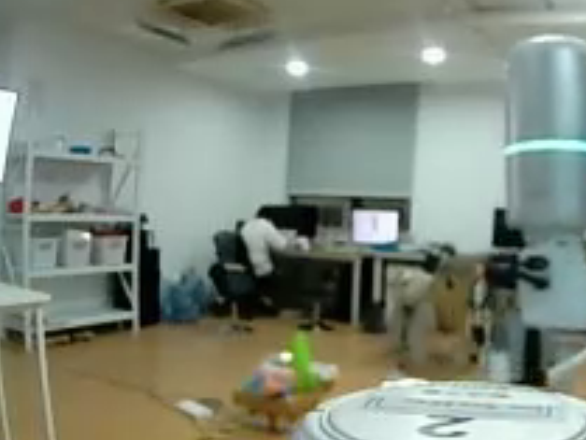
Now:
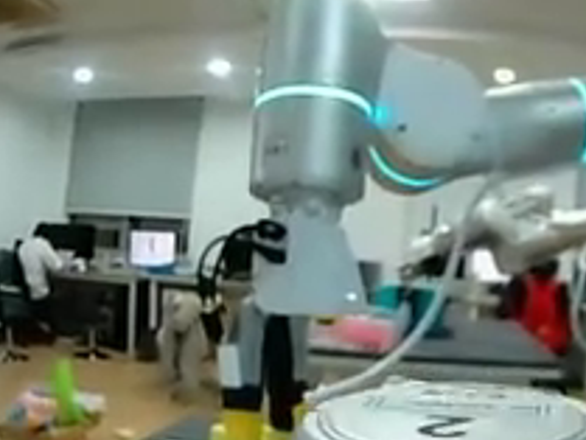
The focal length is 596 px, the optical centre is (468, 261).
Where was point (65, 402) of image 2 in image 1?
[302, 371]
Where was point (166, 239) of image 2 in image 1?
[389, 218]
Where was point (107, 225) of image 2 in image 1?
[329, 205]
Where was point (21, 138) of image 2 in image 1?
[237, 128]
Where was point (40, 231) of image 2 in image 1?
[262, 213]
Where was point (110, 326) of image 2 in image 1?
[334, 300]
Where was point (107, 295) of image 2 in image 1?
[332, 272]
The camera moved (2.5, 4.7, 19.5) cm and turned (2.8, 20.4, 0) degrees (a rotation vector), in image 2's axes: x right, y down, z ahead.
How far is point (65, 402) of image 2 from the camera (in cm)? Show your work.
In image 1: (302, 371)
Lens distortion: too large to triangulate
Depth by eye ≈ 207.7 cm
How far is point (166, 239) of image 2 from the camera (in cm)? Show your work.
In image 1: (389, 218)
Lens distortion: too large to triangulate
Depth by eye ≈ 451.8 cm
